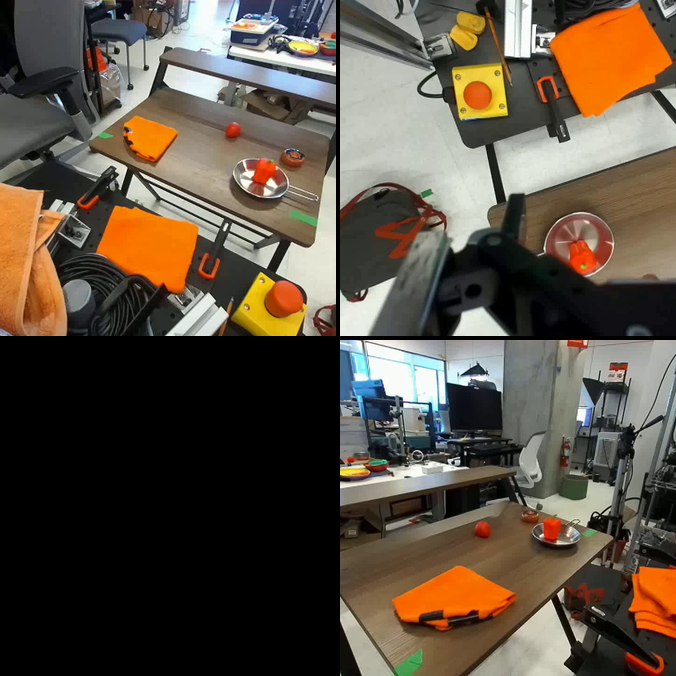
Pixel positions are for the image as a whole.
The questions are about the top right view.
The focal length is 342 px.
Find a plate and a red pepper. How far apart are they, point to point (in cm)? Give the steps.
Plate: pixel (559, 235), depth ≈ 68.7 cm
Red pepper: pixel (582, 257), depth ≈ 66.0 cm
Difference in the image plane ≈ 5.8 cm
Depth difference = 68.7 - 66.0 = 2.7 cm
Distance = sqrt(difference in the image plane^2 + depth difference^2) = sqrt(5.8^2 + 2.7^2) = 6.4 cm
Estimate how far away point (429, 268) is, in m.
0.099
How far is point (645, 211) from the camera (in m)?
0.711
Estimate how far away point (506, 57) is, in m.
0.544
